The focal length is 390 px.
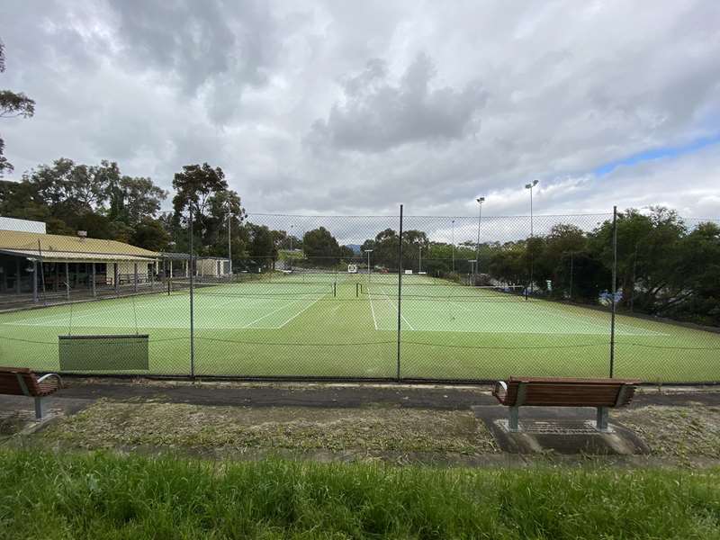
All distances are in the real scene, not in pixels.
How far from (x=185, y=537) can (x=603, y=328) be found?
15.7 meters

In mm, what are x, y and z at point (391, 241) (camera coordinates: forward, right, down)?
(10203, 806, -736)

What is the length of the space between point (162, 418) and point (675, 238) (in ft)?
64.4

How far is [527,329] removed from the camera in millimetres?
14055

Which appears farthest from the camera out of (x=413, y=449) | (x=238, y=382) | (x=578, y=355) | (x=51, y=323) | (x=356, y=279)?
(x=356, y=279)

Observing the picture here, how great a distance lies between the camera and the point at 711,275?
14.8m

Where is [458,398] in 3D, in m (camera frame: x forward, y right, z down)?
(6.14, 1.54, 2.00)

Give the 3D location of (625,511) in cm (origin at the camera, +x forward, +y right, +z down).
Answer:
(264, 179, 162)

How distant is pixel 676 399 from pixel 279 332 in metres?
10.1

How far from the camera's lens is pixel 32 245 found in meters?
25.6

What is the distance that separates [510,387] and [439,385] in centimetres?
232

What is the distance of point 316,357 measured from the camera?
9.21 m

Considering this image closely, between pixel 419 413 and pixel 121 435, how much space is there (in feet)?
12.4

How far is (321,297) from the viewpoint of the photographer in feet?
86.2

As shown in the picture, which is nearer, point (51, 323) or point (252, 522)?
point (252, 522)

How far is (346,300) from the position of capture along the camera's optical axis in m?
24.4

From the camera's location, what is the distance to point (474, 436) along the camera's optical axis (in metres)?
4.74

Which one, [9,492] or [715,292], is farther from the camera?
[715,292]

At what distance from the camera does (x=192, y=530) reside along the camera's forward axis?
8.14ft

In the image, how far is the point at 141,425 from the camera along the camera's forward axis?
500 cm

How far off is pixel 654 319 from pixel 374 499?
1921 cm

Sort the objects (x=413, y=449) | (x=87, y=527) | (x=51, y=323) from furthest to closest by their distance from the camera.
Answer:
(x=51, y=323)
(x=413, y=449)
(x=87, y=527)

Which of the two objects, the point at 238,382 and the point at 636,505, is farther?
the point at 238,382
